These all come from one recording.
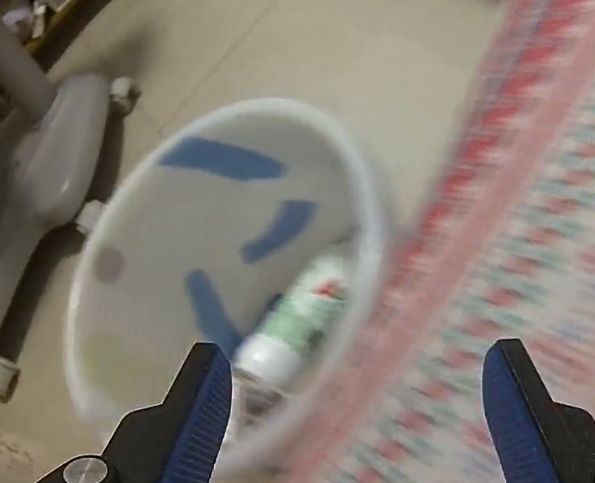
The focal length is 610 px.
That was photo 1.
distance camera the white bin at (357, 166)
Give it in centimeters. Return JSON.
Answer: {"result_cm": 24.7}
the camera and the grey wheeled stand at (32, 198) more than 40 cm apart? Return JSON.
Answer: {"result": true}
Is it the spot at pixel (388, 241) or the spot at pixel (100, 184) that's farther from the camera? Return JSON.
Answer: {"result": "spot at pixel (100, 184)"}
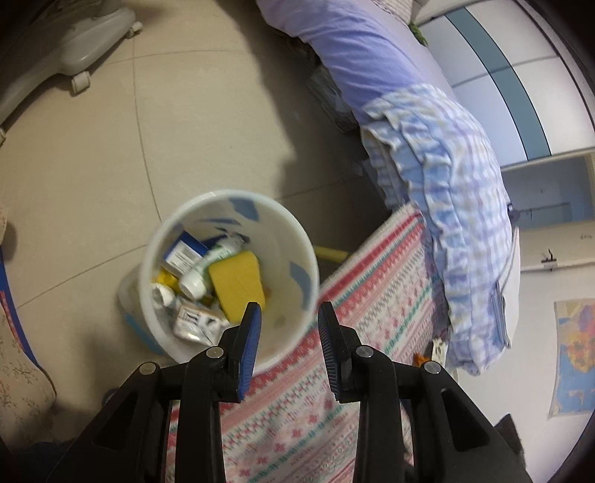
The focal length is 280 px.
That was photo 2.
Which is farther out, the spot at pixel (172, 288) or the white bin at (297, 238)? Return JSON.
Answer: {"result": "spot at pixel (172, 288)"}
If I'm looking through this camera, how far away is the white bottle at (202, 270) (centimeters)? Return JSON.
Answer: {"result_cm": 28.3}
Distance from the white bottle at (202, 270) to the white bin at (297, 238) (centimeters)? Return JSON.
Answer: {"result_cm": 12.8}
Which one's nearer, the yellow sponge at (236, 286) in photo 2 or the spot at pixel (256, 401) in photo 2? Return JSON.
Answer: {"result": "spot at pixel (256, 401) in photo 2"}
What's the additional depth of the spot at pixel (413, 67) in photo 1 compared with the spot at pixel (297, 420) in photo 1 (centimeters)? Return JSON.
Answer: {"result_cm": 49.7}
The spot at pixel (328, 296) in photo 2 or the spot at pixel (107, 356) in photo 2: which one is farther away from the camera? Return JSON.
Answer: {"result": "spot at pixel (107, 356) in photo 2"}
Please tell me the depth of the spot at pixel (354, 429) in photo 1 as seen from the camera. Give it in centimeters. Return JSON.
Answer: {"result_cm": 18.5}
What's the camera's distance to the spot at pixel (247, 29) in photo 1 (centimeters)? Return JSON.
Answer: {"result_cm": 98.1}
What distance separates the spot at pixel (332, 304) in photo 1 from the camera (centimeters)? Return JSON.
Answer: {"result_cm": 36.0}
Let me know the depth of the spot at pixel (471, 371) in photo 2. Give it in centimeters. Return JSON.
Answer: {"result_cm": 40.8}
